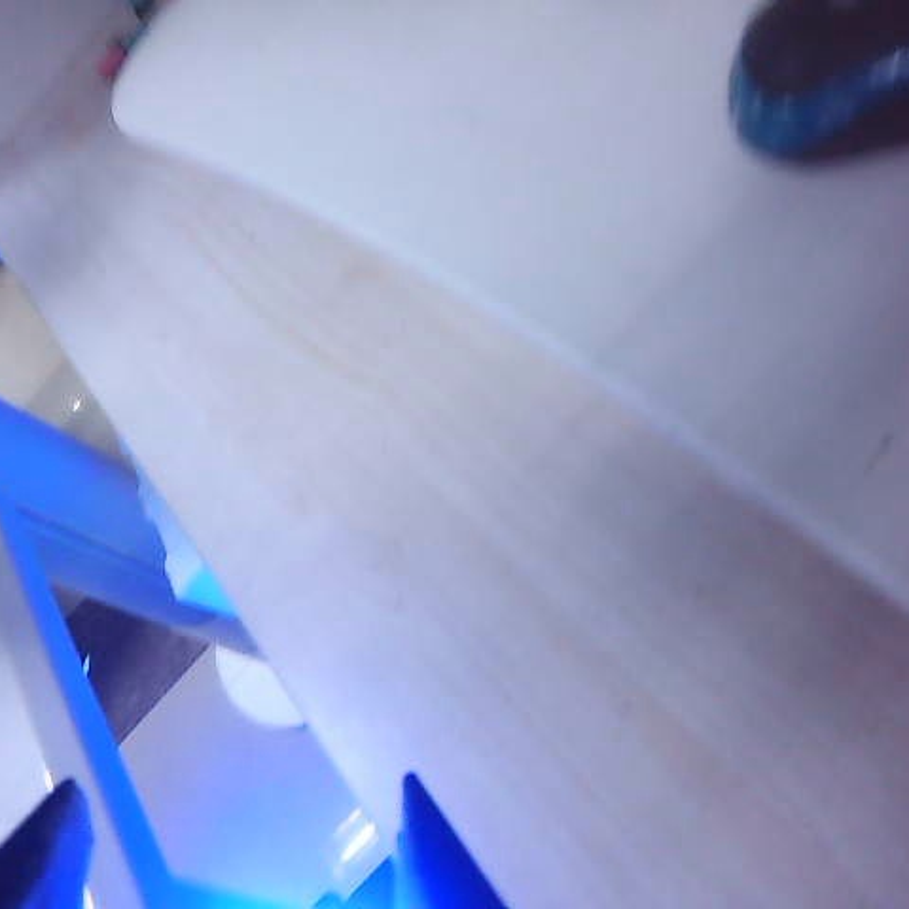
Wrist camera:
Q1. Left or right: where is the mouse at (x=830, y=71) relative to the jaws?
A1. right

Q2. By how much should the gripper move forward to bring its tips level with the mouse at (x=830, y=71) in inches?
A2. 6.3

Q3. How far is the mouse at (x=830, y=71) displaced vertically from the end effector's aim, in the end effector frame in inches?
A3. 2.0 up

